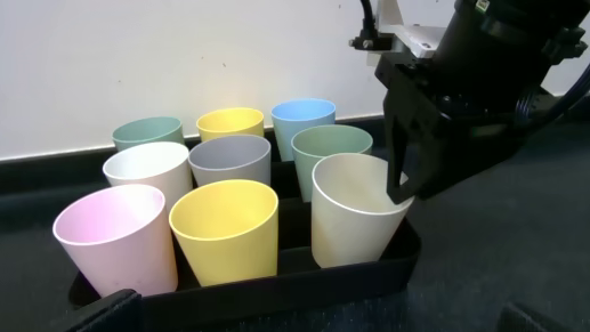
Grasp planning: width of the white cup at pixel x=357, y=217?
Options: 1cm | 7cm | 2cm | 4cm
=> 7cm
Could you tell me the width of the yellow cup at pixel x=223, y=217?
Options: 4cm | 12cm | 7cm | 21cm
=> 7cm
